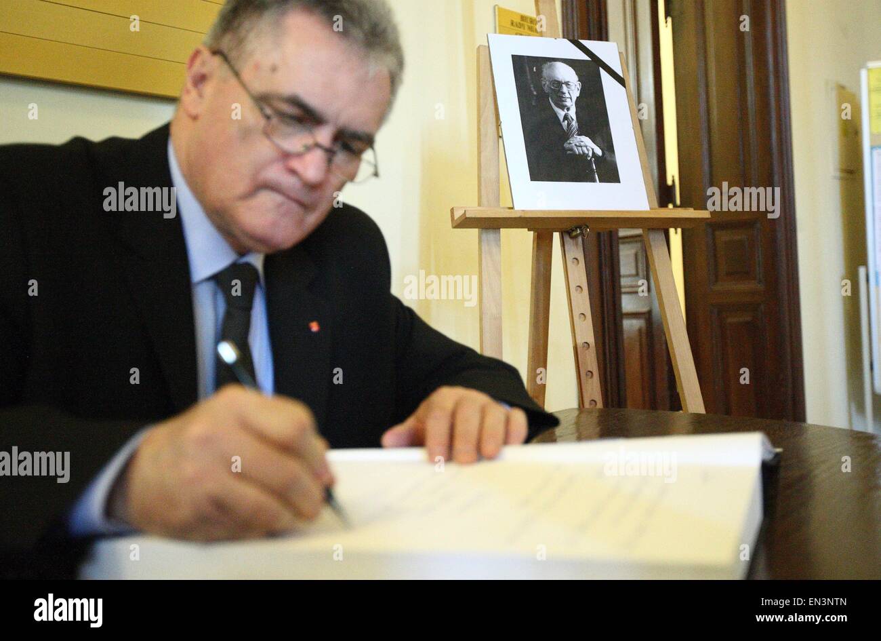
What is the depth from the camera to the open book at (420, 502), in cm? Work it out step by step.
Opposite edges: (99, 541), (755, 537)
Real size across the line of sight ≈ 31.6 cm
Size in the image = sqrt((755 - 99)^2 + (541 - 537)^2) = 656 px
Focal length ≈ 730 px
Distance = focal length * real size / size in the image = 730 * 31.6 / 656 = 35.2 cm
